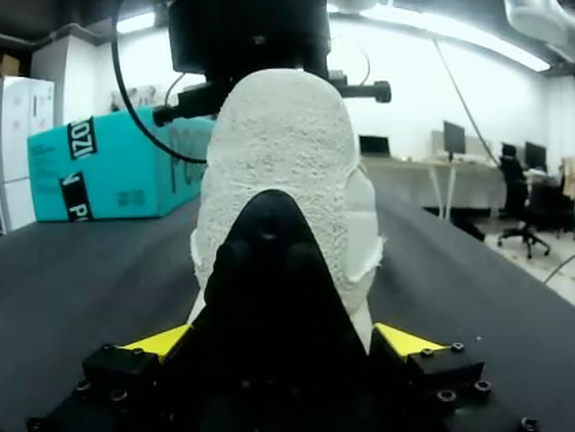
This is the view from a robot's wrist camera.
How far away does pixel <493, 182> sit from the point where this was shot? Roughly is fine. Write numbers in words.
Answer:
Three thousand two hundred eighty-one millimetres
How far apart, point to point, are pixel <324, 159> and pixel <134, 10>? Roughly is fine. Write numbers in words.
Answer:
Three thousand six hundred forty-nine millimetres
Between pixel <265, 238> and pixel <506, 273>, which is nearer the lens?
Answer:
Pixel <265, 238>
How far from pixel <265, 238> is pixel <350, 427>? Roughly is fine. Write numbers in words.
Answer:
Sixty-three millimetres
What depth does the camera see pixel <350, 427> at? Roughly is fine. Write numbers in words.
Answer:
Sixty-seven millimetres
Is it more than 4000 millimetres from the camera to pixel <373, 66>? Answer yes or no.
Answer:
No
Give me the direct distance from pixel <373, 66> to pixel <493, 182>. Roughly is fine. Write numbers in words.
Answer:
Two thousand three hundred twenty-six millimetres
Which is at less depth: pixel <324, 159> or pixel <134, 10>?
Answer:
Pixel <324, 159>
